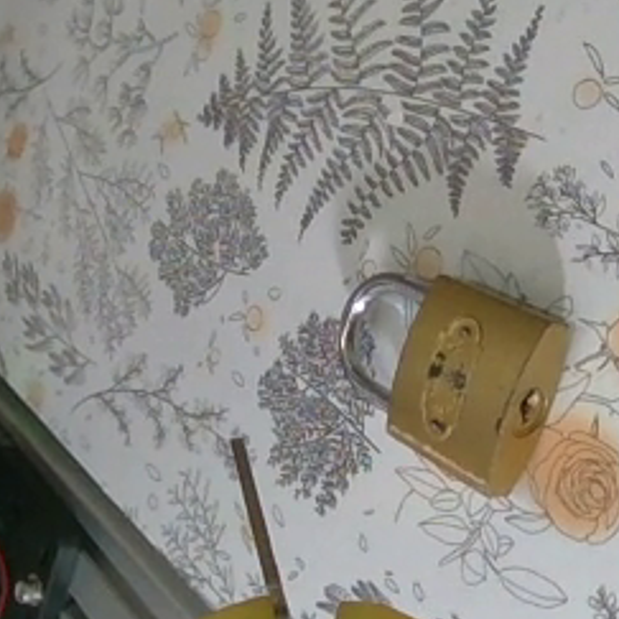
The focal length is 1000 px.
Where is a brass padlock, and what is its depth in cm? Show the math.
Pixel: (480, 362)
Edges: (410, 448), (477, 288)
Span in the image = √((477 − 410)² + (448 − 288)²) = 173 px
Actual span ≈ 4.7 cm
Depth = focal length × actual span ÷ span in the image = 1000 × 4.7 ÷ 173 = 27.2 cm
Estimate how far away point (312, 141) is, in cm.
33.7
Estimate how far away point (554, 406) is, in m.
0.25
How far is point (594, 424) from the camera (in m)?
0.24
